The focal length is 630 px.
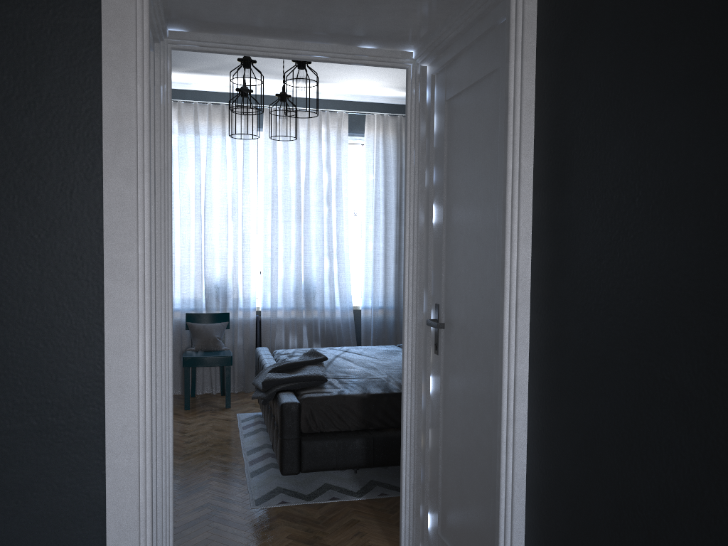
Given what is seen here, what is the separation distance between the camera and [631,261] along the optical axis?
1.36 metres

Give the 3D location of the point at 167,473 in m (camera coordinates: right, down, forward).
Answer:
(-0.79, 0.76, 2.52)

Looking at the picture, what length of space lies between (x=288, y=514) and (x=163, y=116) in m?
2.09

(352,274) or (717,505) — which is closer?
(717,505)

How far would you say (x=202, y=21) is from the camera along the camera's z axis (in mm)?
2336

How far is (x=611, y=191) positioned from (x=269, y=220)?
4.96 m

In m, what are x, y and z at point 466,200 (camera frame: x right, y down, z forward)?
(0.38, -0.30, 2.32)

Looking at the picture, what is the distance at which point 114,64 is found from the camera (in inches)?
59.4

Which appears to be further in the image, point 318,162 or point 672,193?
point 318,162

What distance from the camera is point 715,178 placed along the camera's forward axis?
114cm

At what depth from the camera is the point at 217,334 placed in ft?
19.0

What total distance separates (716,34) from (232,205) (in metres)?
5.25

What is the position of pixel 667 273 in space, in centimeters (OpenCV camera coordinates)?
(61, -2, 126)

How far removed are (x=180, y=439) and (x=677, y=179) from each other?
4.15m

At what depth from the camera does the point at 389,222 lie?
252 inches

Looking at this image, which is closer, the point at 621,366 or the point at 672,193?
the point at 672,193

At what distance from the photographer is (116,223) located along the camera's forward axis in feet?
5.01

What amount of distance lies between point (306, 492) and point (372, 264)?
312 cm

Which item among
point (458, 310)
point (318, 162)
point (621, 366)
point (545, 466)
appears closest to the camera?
point (621, 366)

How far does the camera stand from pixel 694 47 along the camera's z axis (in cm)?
118

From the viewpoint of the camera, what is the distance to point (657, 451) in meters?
1.29

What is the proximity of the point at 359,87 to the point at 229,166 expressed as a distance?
1478 millimetres

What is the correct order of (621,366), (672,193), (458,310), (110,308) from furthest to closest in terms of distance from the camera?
(458,310), (110,308), (621,366), (672,193)
